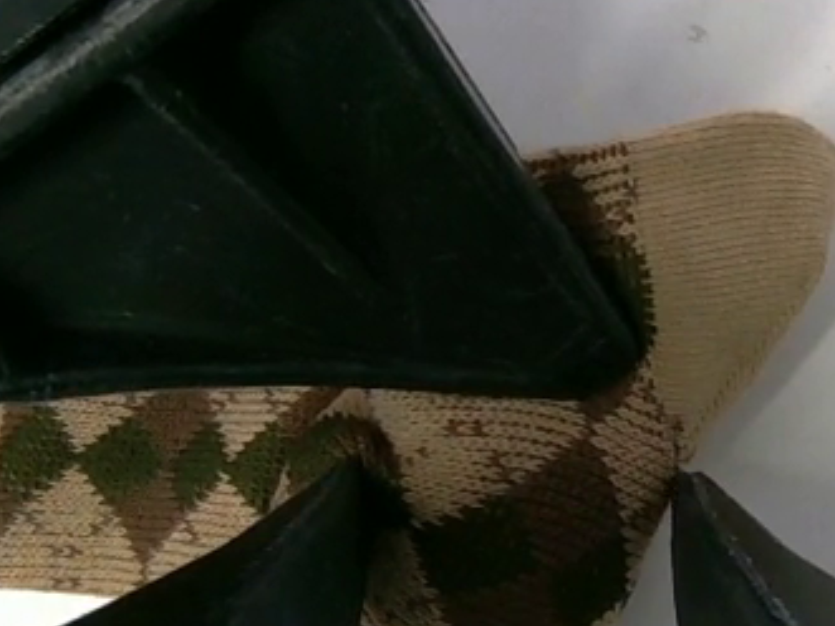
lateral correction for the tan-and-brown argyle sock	Right 0.1 inches
